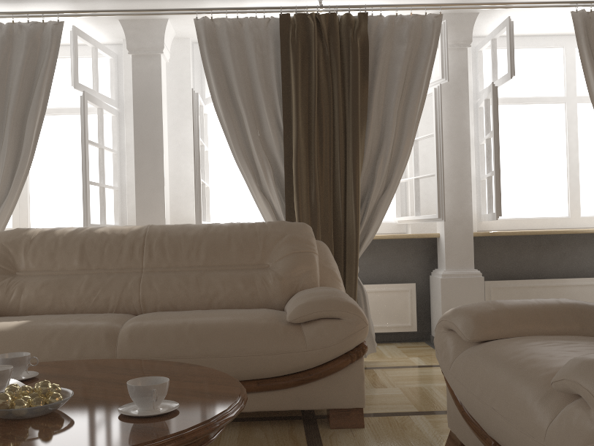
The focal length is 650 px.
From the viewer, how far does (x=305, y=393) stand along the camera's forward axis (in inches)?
107

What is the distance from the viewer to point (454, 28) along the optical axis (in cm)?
449

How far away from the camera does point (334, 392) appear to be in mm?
2731

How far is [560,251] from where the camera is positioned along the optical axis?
4896 mm

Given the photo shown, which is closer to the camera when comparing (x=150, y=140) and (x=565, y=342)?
(x=565, y=342)

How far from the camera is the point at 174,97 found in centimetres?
480

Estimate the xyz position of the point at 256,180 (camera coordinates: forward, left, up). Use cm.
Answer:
(412, 26, 27)

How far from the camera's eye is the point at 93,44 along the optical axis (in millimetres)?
4482

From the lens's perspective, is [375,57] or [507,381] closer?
[507,381]

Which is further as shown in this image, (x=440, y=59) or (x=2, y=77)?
(x=440, y=59)

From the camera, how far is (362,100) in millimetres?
4057

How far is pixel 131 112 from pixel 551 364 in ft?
12.5

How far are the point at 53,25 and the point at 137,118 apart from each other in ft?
2.53

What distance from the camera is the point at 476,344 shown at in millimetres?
2193

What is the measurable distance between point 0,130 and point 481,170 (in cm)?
339

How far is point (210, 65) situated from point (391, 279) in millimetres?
2031

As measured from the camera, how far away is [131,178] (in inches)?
188

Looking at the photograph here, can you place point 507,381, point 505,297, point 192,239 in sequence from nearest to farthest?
point 507,381 → point 192,239 → point 505,297

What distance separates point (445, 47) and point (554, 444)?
342 centimetres

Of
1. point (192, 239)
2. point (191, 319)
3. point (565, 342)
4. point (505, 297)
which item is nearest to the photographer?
point (565, 342)

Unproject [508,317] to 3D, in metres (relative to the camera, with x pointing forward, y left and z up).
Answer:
(2.17, -0.71, -0.32)

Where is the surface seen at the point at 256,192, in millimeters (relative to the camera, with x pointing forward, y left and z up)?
(4090, 254, 191)

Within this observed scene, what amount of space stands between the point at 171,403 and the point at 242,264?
1.68m
